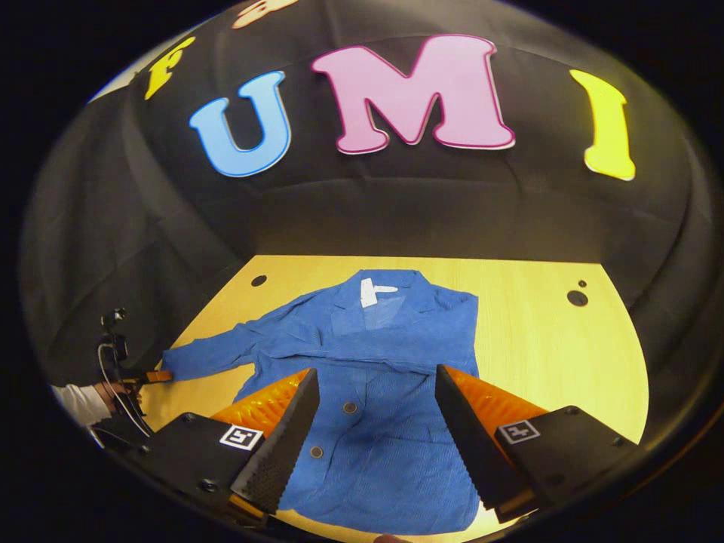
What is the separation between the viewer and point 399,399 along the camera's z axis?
0.32m

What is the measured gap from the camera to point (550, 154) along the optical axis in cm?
31.5

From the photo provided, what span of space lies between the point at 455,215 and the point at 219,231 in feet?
2.63

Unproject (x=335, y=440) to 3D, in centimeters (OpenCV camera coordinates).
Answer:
(-4.1, 27.1, 26.4)

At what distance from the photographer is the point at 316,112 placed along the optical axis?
411 mm

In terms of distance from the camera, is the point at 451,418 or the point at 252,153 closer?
the point at 451,418

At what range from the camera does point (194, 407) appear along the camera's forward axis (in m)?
0.35

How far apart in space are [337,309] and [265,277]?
0.33 metres

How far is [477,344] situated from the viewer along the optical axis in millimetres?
382

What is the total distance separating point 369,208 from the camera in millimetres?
573

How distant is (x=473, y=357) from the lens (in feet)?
1.14

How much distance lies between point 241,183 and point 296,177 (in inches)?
7.38

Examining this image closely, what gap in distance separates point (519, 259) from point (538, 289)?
0.405 ft

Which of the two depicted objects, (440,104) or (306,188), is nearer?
(440,104)

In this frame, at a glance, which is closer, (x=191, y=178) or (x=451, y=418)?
(x=451, y=418)

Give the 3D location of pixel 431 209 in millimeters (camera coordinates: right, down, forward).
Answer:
(159, -163, 522)

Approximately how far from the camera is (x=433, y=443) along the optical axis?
23.8 centimetres
